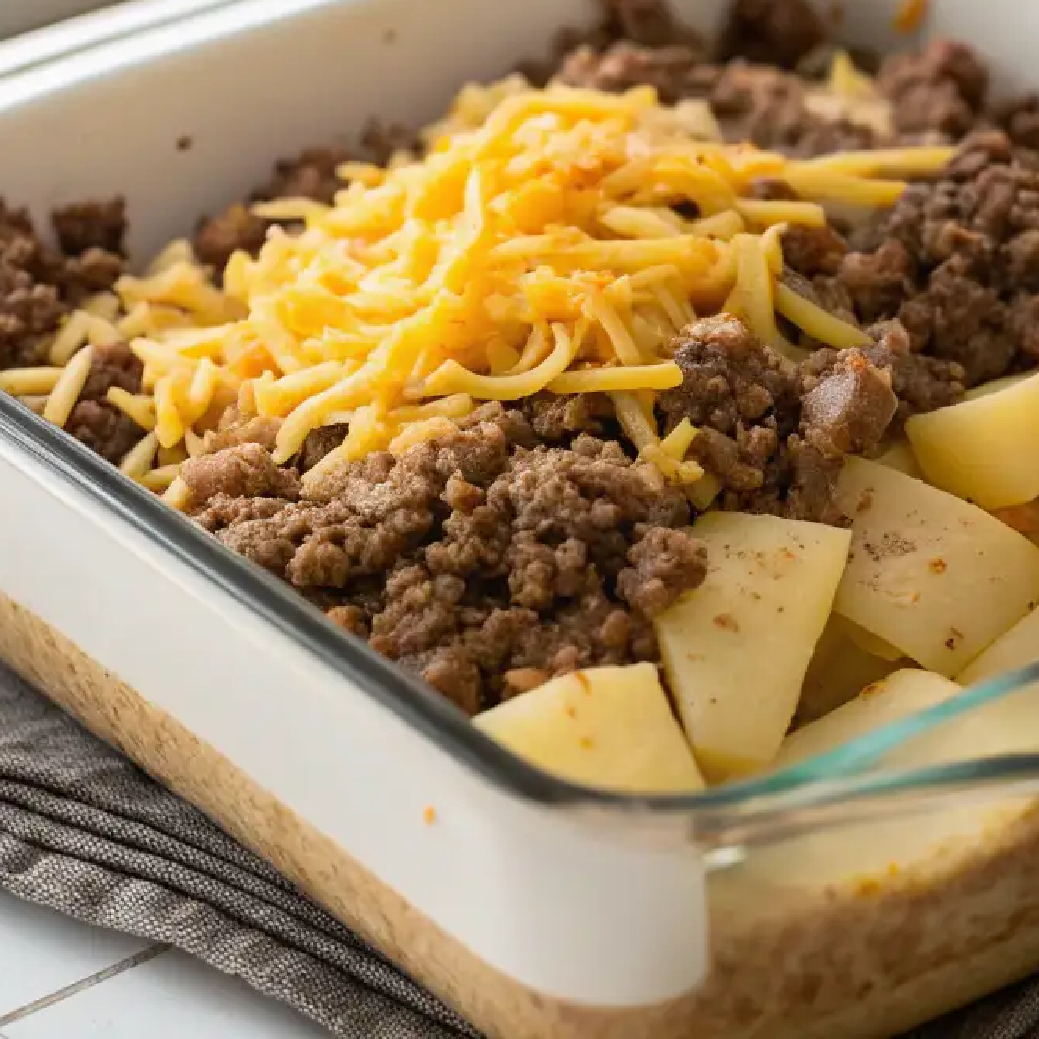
**Question:** Depth estimate for the shredded cheddar cheese near (x=475, y=285), please. I need it in millimeters.
**Answer:** 681 mm.

**Question:** Give me the depth of the spot at pixel (x=74, y=238). I need it in millimeters.
**Answer:** 761 mm.

**Question:** What's the camera-distance offset of the spot at pixel (x=333, y=101) beyond the spot at pixel (x=370, y=475)? I need it in millimeters.
**Answer:** 139 mm.

**Question:** Tell me how far it is between the shredded cheddar cheese near (x=475, y=285) and the diced potato near (x=749, y=635). I need it in millimeters.
**Answer:** 88 mm.

**Question:** How far away from the viewer does the diced potato near (x=749, y=635) sit? I need it in millimeters.
**Answer:** 641 mm.

